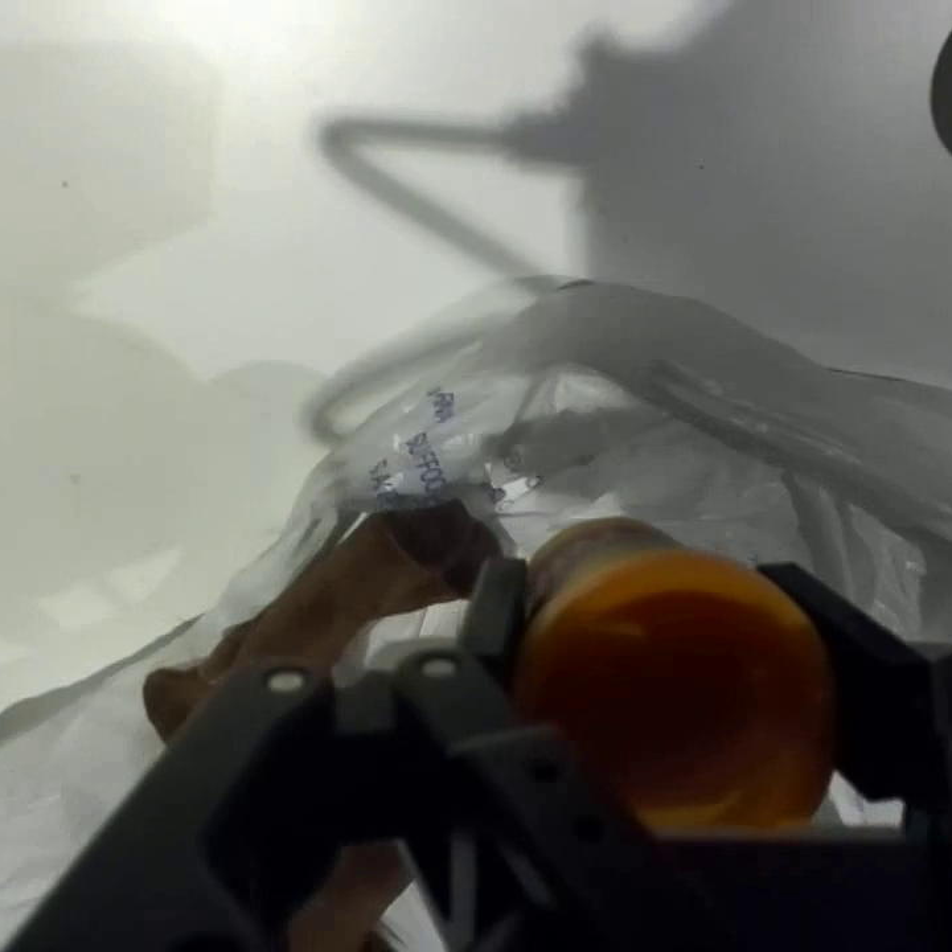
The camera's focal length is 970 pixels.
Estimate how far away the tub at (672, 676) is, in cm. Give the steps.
Physical size ~ 4.7 cm
Opposite edges: (516, 656), (834, 702)
Size in the image = sqrt((834 - 516)**2 + (702 - 656)**2) = 321 px
Distance = focal length * physical size / size in the image = 970 * 4.7 / 321 = 14.2 cm
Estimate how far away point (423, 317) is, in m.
0.30
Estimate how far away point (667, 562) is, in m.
0.14
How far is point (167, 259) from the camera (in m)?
0.29
